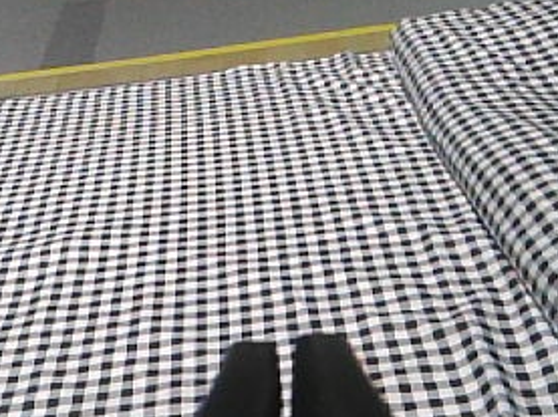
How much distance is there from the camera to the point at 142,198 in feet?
3.740

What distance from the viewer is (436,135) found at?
116.2 cm

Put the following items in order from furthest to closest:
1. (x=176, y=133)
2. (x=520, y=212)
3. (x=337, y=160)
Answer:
(x=176, y=133) → (x=337, y=160) → (x=520, y=212)

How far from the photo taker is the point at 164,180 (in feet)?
3.861

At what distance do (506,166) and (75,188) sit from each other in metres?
0.505

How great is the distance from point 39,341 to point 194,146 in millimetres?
403

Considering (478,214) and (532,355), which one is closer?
(532,355)

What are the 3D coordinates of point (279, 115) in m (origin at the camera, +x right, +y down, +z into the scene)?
(0.000, -0.121, 1.302)

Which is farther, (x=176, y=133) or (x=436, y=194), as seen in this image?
(x=176, y=133)

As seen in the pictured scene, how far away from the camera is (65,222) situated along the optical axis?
111.1cm

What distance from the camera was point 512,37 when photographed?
127.3 centimetres

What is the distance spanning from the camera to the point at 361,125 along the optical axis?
4.078 feet

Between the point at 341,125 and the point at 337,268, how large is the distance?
0.331 meters

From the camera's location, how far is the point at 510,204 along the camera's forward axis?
944 millimetres

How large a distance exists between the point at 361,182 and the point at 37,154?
443mm

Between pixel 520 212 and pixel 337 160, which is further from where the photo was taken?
pixel 337 160

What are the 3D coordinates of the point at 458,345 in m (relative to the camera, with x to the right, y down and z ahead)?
(0.149, 0.114, 0.837)

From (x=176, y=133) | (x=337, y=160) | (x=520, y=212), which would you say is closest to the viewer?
(x=520, y=212)

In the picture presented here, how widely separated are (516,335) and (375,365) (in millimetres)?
121

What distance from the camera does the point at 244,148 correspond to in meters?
1.225

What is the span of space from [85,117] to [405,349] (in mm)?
700

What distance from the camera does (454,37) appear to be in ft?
4.295

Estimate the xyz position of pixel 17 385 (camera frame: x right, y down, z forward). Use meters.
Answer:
(-0.223, 0.151, 0.865)
